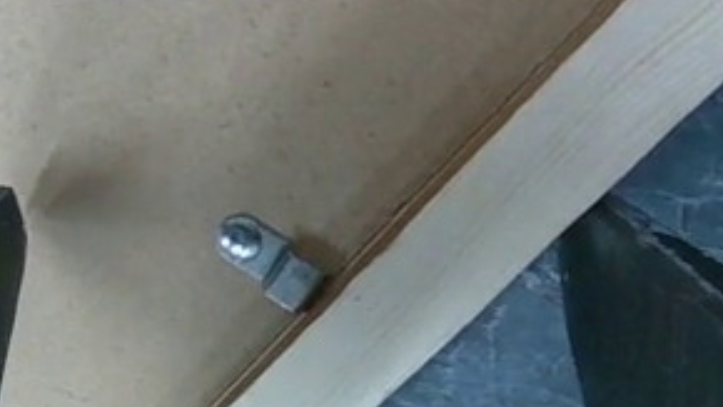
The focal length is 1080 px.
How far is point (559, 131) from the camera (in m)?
0.141
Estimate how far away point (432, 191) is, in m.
0.147
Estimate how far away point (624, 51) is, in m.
0.137
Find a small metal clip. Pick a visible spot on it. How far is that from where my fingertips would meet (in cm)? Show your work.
Where the fingertips would meet: pixel (287, 210), depth ≈ 15.0 cm
Small metal clip: pixel (255, 248), depth ≈ 15.3 cm
Ahead = object depth - fingertip depth = 15.3 - 15.0 = 0.3 cm
Right of the fingertips ≈ -0.5 cm
Down from the fingertips ≈ 0.6 cm
Distance = √(ahead² + right² + down²) = √(0.3² + (-0.5)² + 0.6²) = 0.8 cm
